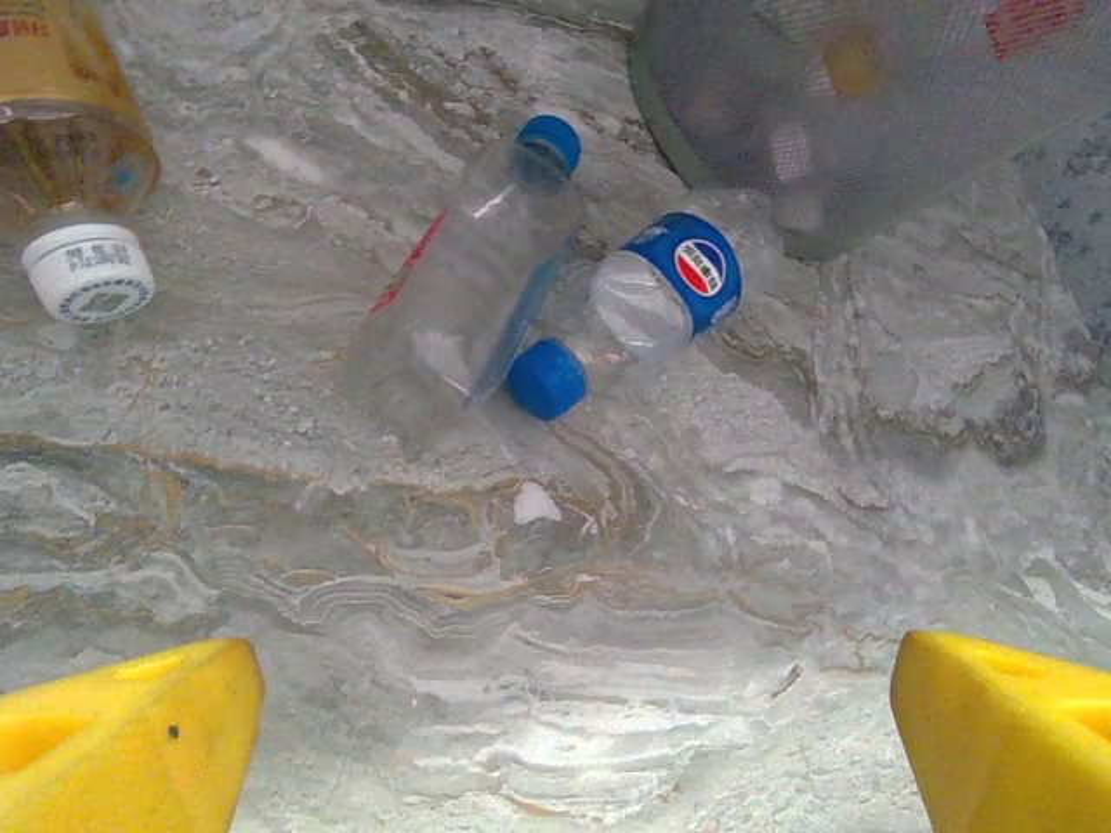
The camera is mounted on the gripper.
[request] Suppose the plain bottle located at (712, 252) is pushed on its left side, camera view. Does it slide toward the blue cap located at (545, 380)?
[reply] no
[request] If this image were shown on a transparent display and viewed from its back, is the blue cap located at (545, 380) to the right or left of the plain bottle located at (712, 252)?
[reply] right
